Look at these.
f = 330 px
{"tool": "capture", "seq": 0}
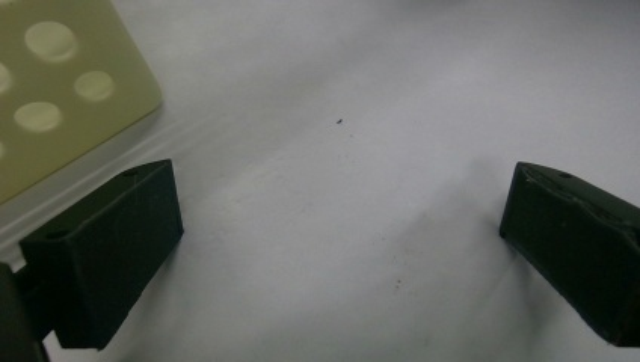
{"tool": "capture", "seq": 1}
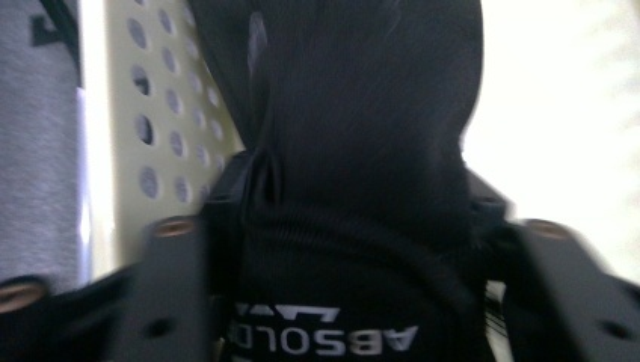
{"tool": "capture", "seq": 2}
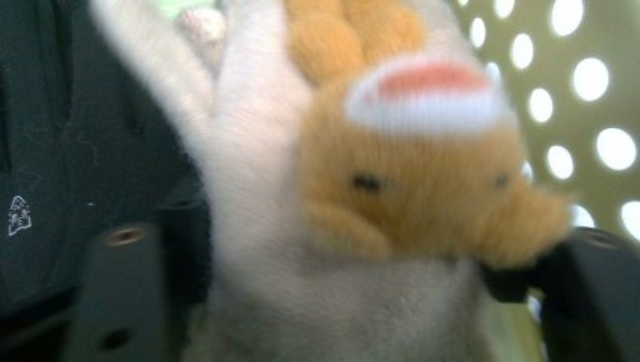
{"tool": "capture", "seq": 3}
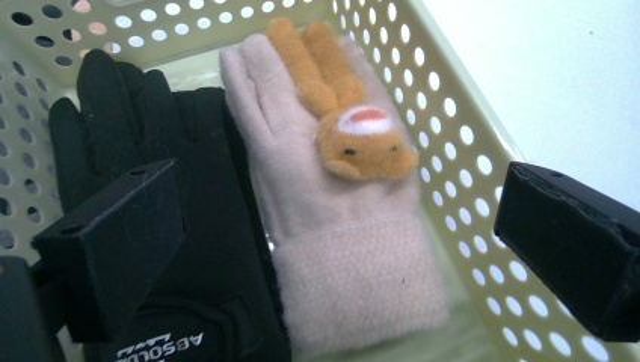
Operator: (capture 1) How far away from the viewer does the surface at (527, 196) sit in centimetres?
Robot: ~13.7 cm.
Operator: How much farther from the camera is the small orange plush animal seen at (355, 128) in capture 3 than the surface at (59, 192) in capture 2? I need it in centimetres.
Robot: 3.7 cm.
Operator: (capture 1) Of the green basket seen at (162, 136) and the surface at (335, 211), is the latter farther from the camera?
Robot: No.
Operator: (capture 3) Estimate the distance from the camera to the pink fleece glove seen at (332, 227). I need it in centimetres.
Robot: ~14.9 cm.
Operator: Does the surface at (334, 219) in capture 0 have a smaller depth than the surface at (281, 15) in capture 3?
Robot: Yes.
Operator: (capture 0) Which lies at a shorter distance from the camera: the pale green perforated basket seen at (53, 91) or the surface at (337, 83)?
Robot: The pale green perforated basket seen at (53, 91).
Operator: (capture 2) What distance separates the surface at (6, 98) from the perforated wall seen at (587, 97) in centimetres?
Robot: ~17.6 cm.
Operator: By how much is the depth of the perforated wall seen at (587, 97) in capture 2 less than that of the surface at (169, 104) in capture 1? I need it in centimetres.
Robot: 3.7 cm.
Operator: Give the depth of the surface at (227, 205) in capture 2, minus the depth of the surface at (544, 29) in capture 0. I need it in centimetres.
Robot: -5.3 cm.
